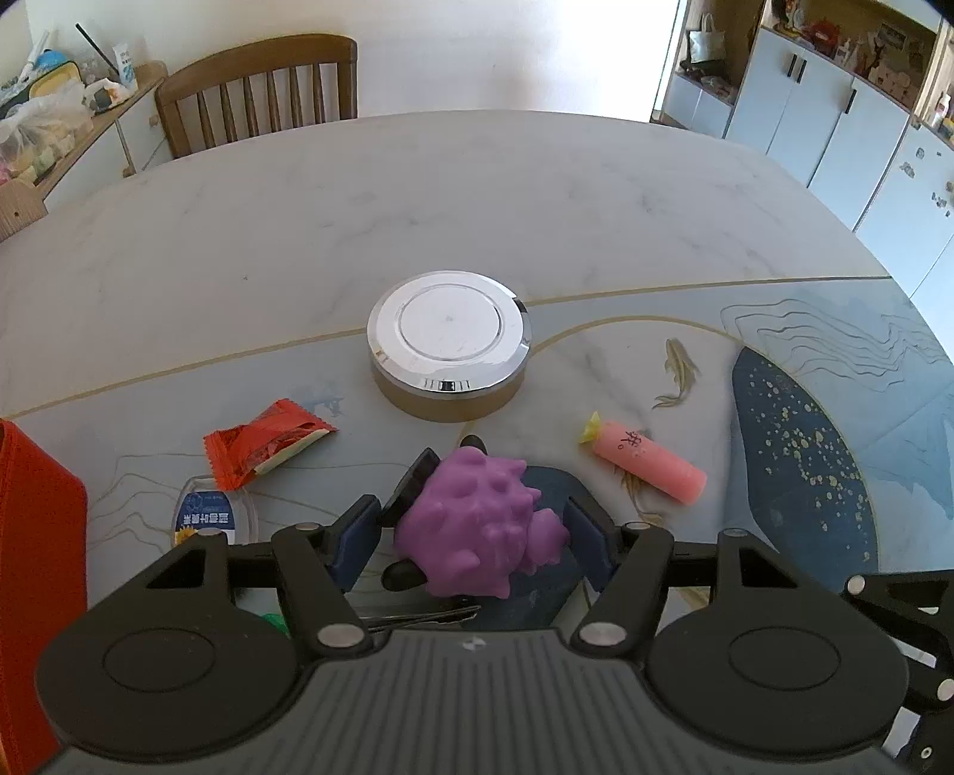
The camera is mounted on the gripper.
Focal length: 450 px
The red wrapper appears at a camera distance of 6.7 in.
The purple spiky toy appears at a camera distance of 4.9 in.
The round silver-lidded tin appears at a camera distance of 7.7 in.
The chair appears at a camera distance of 25.9 in.
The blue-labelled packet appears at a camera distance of 5.8 in.
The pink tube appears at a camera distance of 7.1 in.
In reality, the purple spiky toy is 1.7 in wide.
